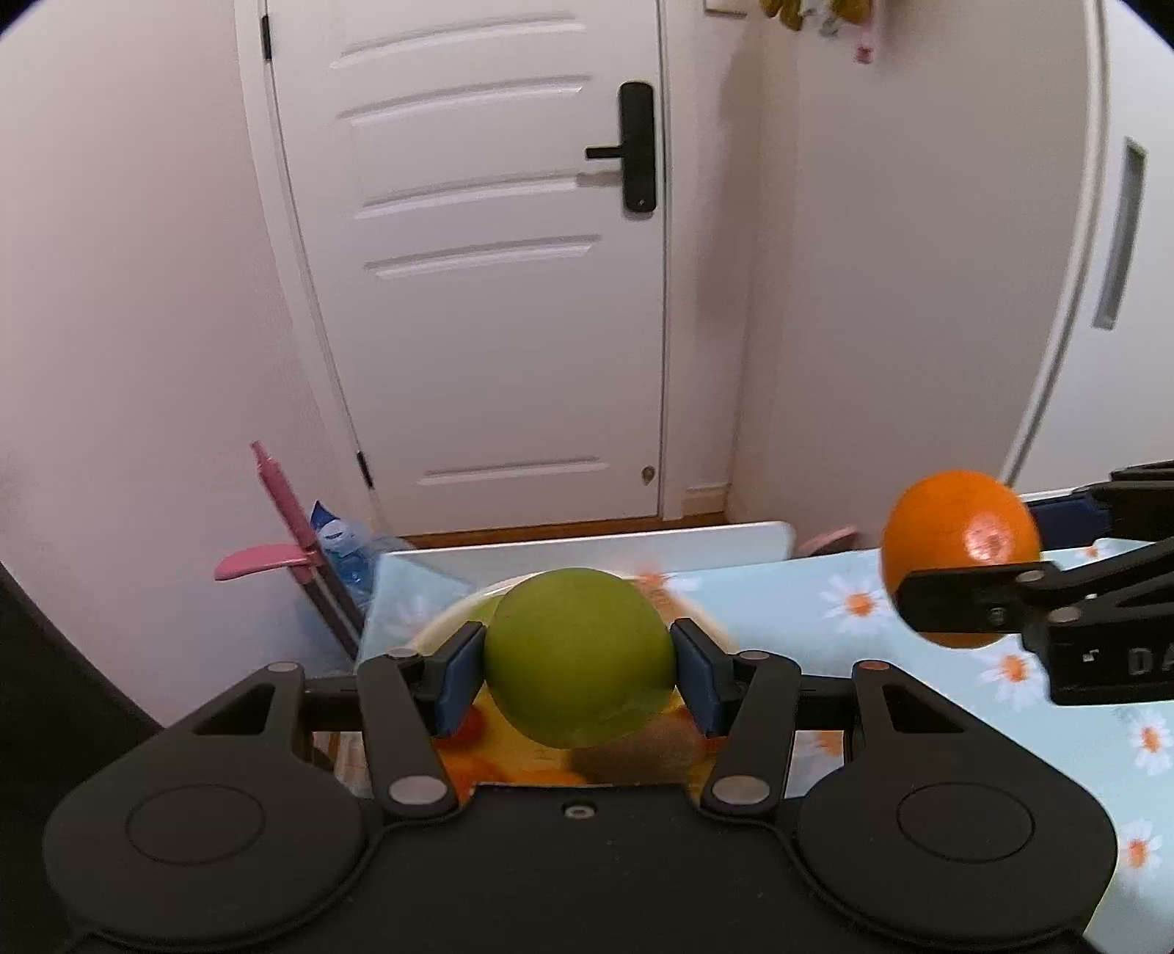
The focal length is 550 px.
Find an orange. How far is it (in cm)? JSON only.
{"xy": [958, 536], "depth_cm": 13.3}
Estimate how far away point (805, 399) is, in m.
0.92
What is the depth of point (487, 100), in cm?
81.1
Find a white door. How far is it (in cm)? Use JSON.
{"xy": [500, 257], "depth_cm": 102.7}
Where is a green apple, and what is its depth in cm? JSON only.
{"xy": [580, 654], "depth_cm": 12.1}
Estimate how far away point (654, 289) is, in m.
1.09
